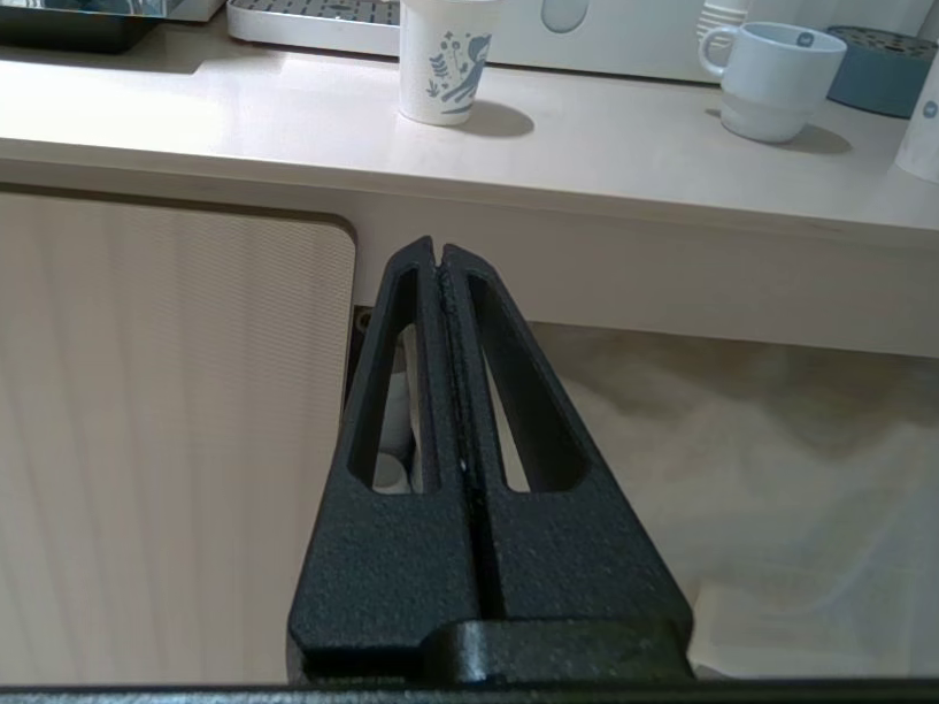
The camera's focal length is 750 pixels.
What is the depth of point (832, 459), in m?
0.742
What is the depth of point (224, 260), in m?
0.490
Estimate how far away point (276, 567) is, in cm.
67.3
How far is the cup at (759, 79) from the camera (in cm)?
53.8
